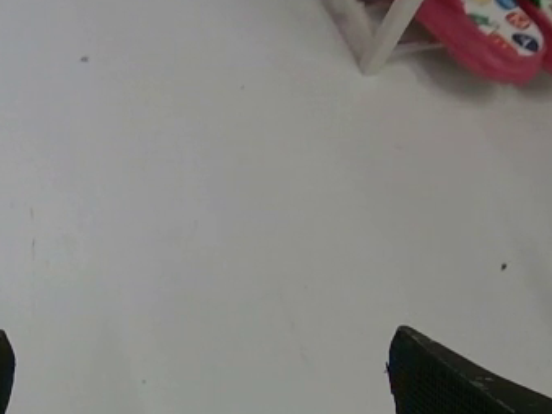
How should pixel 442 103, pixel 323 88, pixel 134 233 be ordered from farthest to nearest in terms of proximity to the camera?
1. pixel 442 103
2. pixel 323 88
3. pixel 134 233

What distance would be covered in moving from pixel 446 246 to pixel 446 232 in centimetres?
1.5

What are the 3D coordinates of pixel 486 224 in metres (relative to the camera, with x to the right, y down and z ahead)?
(0.178, 0.015, 0.563)

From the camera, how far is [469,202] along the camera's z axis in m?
0.57

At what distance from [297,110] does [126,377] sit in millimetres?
287

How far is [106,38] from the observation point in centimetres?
54.7

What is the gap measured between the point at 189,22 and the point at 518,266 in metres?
0.36

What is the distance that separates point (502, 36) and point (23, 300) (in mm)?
467

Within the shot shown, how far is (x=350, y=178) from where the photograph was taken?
544mm

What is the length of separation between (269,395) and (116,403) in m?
0.10

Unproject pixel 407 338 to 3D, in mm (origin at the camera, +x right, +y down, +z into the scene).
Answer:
(28, 28, 137)

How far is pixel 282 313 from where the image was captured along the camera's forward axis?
45.1 centimetres

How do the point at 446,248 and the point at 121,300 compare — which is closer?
the point at 121,300

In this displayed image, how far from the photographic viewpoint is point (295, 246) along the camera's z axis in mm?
487

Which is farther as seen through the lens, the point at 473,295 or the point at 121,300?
the point at 473,295

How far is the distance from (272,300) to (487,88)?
1.156 feet

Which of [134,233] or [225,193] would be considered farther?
[225,193]

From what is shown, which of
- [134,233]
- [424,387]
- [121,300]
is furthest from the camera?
[134,233]

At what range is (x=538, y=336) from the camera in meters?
0.51

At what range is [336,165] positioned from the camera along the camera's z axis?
21.55 inches

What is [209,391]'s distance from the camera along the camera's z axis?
40.0 centimetres

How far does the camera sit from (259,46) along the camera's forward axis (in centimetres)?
60.0

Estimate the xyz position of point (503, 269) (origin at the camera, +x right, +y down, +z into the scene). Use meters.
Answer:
(0.186, 0.052, 0.541)
